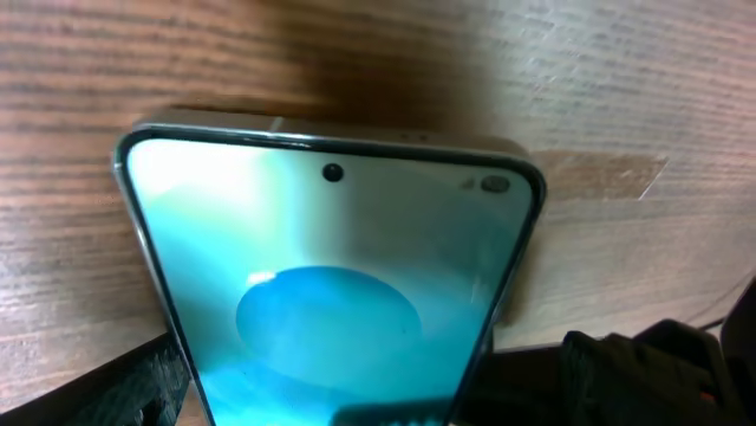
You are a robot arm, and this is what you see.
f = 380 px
Would you say the phone seen at (334, 237) is less than 2 cm from the gripper's fingertips?
[A] No [B] Yes
Answer: [A] No
